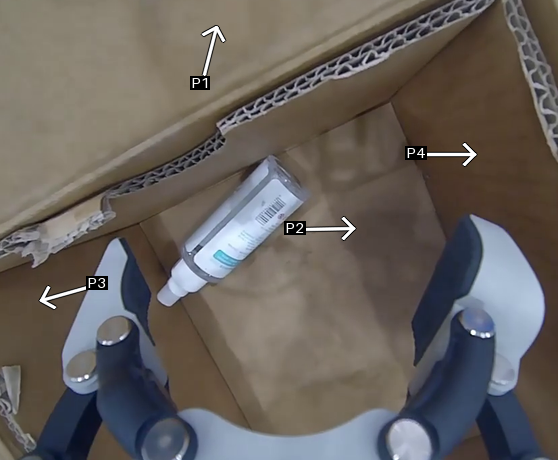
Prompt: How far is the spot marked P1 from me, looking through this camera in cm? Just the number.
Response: 7.5

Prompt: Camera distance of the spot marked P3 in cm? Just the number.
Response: 17.6

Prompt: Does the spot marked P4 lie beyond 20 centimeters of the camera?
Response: no

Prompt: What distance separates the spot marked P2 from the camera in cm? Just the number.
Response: 24.7

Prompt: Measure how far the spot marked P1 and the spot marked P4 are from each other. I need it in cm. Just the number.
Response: 11.9

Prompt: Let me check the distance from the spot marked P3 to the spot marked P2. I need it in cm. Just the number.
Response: 19.4

